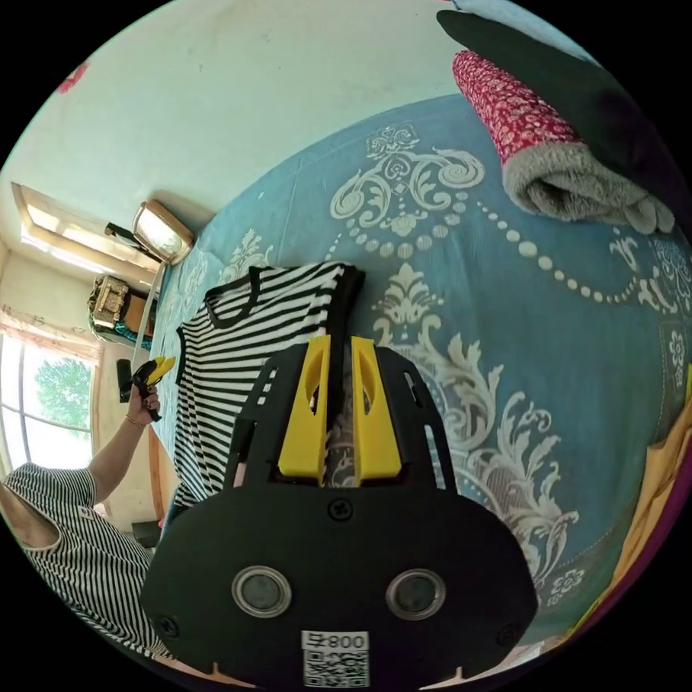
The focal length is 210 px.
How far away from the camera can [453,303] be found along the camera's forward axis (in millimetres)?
143

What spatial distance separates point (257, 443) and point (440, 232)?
197mm

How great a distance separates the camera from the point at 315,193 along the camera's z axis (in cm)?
27.1

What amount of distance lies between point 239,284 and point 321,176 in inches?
8.70

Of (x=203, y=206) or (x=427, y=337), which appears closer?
(x=427, y=337)

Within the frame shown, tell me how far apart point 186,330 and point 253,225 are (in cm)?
27.6

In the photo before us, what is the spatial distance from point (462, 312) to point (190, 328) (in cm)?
50.9

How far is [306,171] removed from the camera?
1.001 ft

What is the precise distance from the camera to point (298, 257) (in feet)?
0.836

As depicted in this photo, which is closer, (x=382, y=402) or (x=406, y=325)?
(x=382, y=402)

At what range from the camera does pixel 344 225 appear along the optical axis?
22.2 cm

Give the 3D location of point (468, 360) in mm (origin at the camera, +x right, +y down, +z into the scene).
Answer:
(82, 10, 129)

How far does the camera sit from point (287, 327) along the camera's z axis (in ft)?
0.738

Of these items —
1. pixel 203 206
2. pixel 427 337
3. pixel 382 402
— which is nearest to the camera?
pixel 382 402

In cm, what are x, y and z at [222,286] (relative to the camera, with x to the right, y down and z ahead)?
(-22.3, -10.7, 34.0)

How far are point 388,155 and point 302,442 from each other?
33.0 centimetres

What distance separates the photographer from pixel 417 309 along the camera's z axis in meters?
0.158

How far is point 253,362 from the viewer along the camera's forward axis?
0.250 m

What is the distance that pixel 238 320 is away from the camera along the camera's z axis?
29.2 centimetres

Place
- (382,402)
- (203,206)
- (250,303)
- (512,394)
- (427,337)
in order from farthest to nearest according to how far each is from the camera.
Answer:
(203,206) > (250,303) > (427,337) > (512,394) > (382,402)

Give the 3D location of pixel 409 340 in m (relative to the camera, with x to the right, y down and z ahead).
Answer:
(0.047, -0.004, 0.155)

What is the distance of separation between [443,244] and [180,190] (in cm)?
79.0
